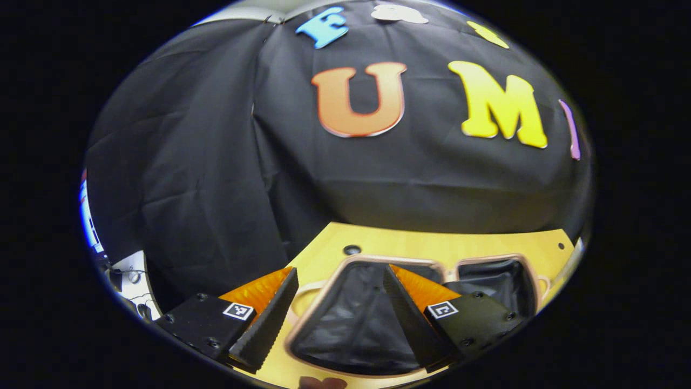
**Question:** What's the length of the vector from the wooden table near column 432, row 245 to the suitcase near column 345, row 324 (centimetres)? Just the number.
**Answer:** 33.9

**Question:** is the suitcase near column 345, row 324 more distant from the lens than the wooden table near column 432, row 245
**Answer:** no

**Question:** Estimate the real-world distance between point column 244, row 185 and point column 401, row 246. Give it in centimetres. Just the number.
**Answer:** 52.3

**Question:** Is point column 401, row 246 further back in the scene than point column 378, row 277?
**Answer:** yes

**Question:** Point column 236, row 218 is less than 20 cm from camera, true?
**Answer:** no

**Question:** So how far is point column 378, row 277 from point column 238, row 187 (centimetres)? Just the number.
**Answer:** 49.8

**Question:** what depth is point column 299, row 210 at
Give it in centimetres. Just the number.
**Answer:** 60.1

